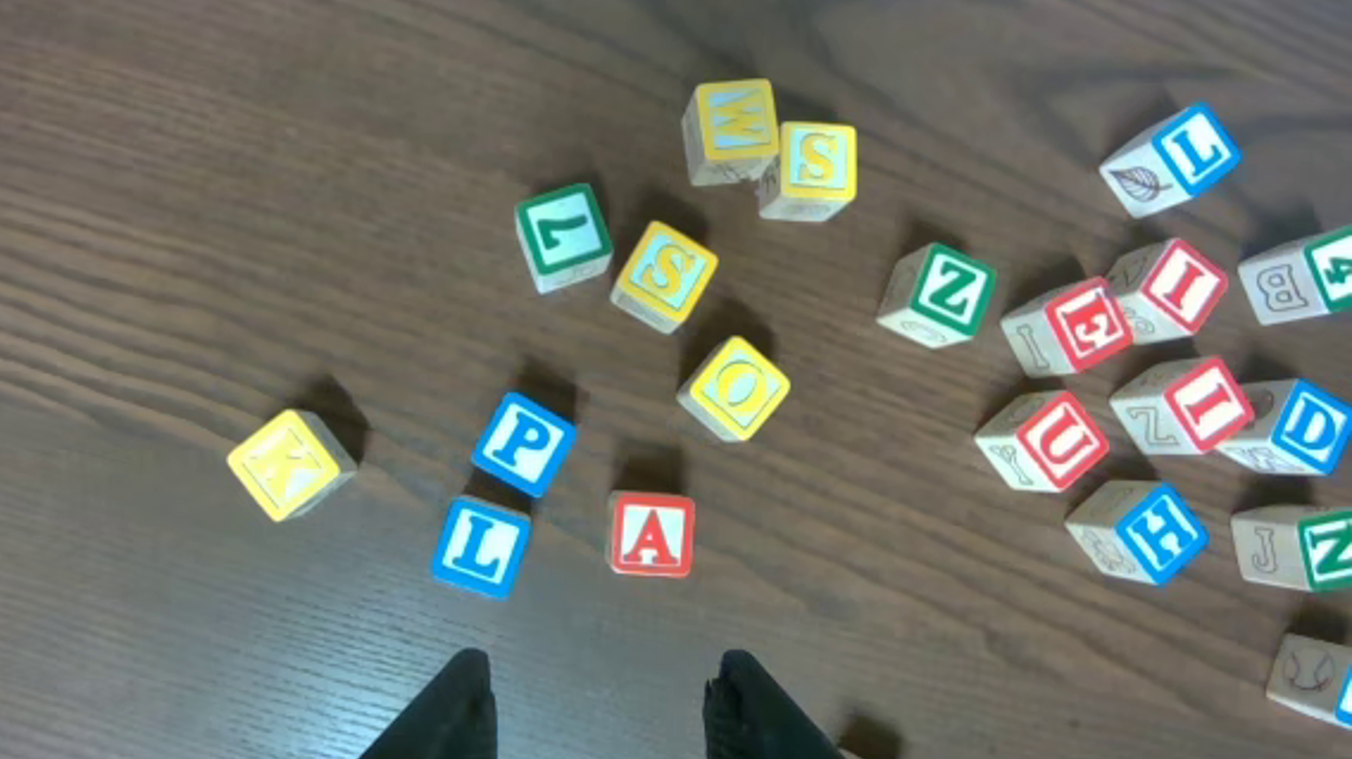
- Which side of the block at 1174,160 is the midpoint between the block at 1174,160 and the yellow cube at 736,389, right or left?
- Left
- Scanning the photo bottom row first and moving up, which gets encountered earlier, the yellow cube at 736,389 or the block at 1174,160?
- The yellow cube
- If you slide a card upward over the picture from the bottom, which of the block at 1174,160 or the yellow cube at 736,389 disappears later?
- The block
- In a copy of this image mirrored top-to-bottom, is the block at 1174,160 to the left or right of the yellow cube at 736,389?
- Right
